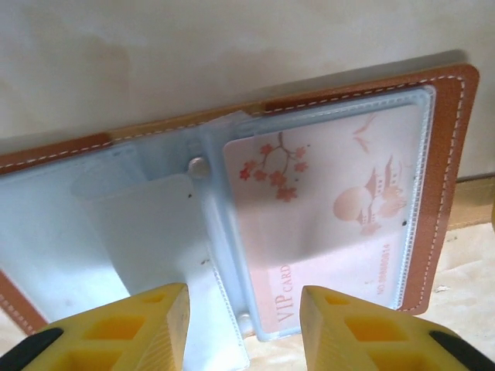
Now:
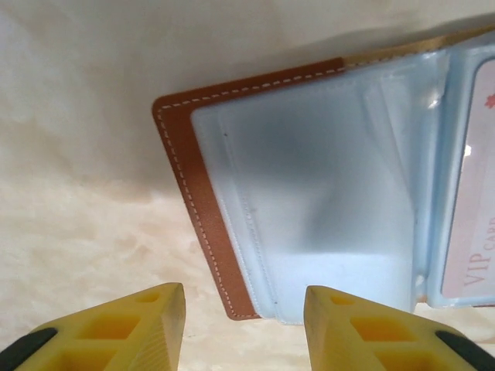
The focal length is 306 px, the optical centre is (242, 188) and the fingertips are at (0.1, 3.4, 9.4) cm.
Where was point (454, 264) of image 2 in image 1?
[264, 304]
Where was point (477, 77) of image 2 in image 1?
[224, 155]
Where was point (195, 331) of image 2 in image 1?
out of view
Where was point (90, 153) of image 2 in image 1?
out of view
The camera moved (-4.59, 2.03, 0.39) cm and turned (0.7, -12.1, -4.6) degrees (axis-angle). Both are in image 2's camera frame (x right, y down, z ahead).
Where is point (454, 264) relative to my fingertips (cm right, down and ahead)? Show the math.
Same point in image 1: (264, 304)
Lens distortion: small
With the camera's turn undone = (264, 304) rotated by (-0.7, 12.1, 4.6) degrees = (321, 317)
Shift in x = 321 - 454 = -133 px
Pixels from centre = 321 - 242 = 79 px
Depth = (focal length * move right - pixels from centre * move ahead) / shift = (306 * (-4.59) - 79 * 0.39) / (-133) = (-1404.54 - 30.81) / (-133) = -1435.35 / (-133) = 10.8 cm
Right of the camera = (x - centre x) * depth / focal length = (454 - 242) * 10.8 / 306 = 7.5 cm
Down from the camera = (y - centre y) * depth / focal length = (264 - 188) * 10.8 / 306 = 2.7 cm
From the fingertips = (right, down, depth) - fingertips = (7.5, 2.7, 10.8) - (0.1, 3.4, 9.4) = (7.4, -0.7, 1.4) cm
Is that point where the fingertips would close? no
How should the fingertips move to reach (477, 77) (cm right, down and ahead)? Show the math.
Same point in image 1: (224, 155)
Lens distortion: small
With the camera's turn undone = (224, 155) rotated by (-0.7, 12.1, 4.6) degrees = (292, 160)
Shift in x = 292 - 477 = -185 px
Pixels from centre = 292 - 242 = 50 px
Depth = (focal length * move right - pixels from centre * move ahead) / shift = (306 * (-4.59) - 50 * 0.39) / (-185) = (-1404.54 - 19.5) / (-185) = -1424.04 / (-185) = 7.7 cm
Right of the camera = (x - centre x) * depth / focal length = (477 - 242) * 7.7 / 306 = 5.9 cm
Down from the camera = (y - centre y) * depth / focal length = (77 - 188) * 7.7 / 306 = -2.8 cm
From the fingertips = (right, down, depth) - fingertips = (5.9, -2.8, 7.7) - (0.1, 3.4, 9.4) = (5.8, -6.2, -1.7) cm
Is that point where the fingertips would close? no
